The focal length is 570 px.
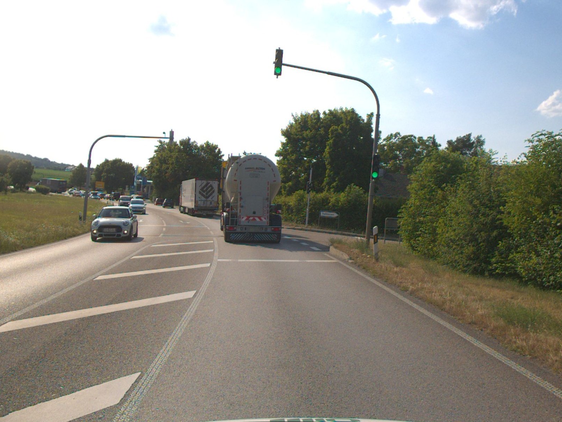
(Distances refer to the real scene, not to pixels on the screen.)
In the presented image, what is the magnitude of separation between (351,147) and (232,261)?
109 feet

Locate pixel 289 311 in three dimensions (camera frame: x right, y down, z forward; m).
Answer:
(0.13, 1.43, 8.53)

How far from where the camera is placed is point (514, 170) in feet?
44.9

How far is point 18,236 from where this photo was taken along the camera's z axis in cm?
2088

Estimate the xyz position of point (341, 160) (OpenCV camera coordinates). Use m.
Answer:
(5.20, -4.09, 48.33)

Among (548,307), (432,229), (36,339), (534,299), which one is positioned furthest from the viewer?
(432,229)

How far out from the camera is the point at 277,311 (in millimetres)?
8505

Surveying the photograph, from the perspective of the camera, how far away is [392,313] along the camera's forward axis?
27.9 ft

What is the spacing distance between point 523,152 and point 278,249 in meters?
9.47

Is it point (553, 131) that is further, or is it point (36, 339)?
point (553, 131)

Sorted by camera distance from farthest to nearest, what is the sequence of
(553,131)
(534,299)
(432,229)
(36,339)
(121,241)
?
(121,241)
(432,229)
(553,131)
(534,299)
(36,339)

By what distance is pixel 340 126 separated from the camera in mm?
49035

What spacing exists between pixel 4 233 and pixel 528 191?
17.5 metres

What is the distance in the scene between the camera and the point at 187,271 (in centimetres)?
1368

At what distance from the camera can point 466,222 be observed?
1470 centimetres

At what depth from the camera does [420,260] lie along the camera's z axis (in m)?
16.7

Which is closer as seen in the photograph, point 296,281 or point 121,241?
point 296,281

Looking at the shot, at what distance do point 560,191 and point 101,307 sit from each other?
9766 mm

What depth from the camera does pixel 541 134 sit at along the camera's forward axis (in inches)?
508

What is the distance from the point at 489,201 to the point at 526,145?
1.59m

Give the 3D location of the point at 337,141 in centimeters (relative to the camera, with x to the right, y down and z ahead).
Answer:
(472, -556, 4764)

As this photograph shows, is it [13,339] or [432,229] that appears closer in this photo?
[13,339]

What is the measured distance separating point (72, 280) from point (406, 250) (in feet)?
41.2
